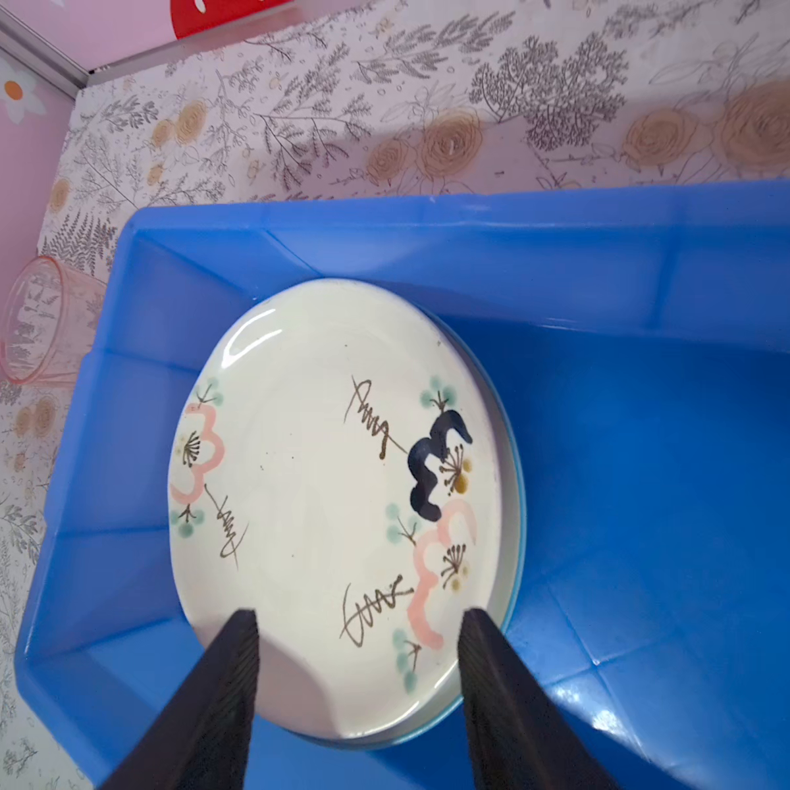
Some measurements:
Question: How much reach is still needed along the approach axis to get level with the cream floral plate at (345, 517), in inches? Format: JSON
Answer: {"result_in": 4.2}

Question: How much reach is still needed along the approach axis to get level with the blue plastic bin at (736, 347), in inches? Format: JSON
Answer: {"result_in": 4.0}

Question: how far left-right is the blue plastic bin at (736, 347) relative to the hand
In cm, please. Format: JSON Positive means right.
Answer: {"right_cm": 15.3}

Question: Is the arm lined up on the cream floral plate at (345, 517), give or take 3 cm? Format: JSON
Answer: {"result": false}

